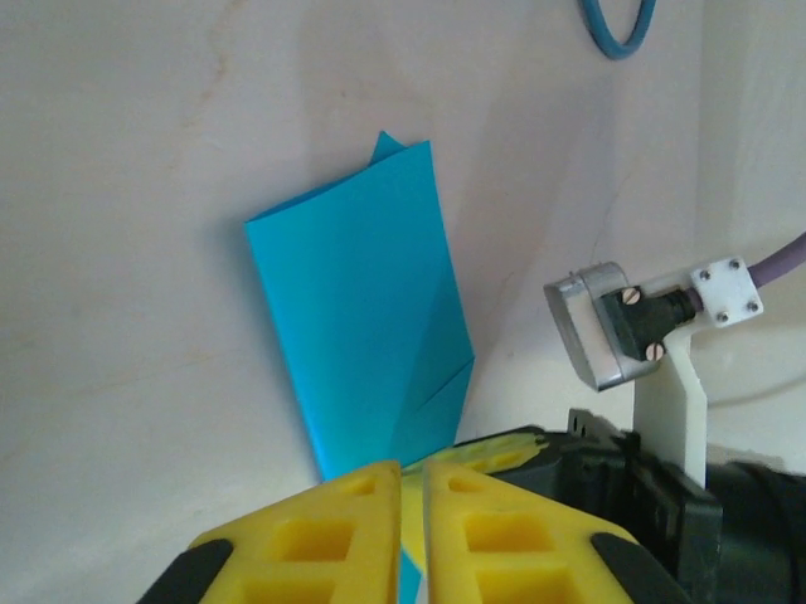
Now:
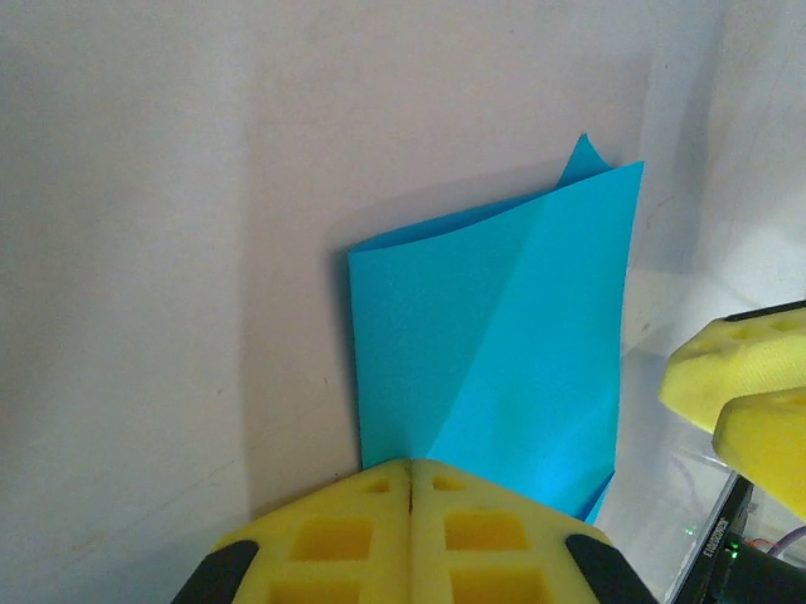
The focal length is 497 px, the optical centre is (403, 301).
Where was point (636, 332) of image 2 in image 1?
[501, 357]
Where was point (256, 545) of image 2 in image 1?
on the gripper
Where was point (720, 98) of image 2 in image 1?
[555, 218]
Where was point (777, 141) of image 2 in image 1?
[619, 252]
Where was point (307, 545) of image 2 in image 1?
on the gripper
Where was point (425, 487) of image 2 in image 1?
on the gripper
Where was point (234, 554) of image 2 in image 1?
on the gripper
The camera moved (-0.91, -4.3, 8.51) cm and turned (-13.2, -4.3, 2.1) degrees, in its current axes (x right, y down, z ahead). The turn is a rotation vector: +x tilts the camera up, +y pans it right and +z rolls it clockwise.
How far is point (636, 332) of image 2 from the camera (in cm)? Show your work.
Match in image 1: (501, 357)
Lens distortion: small
Corrected for the turn = (501, 357) rotated by (13.2, 4.3, -2.1) degrees = (541, 238)
Parallax in x = 541 - 636 = -95 px
Pixels from centre = 541 - 403 = 138 px
Depth = (focal length * move right - pixels from centre * move ahead) / parallax = (497 * (-0.91) - 138 * 8.51) / (-95) = (-452.27 - 1174.38) / (-95) = -1626.65 / (-95) = 17.1 cm
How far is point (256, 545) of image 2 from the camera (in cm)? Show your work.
Match in image 1: it moves with the camera, so can't triangulate
Depth by eye ≈ 6.3 cm
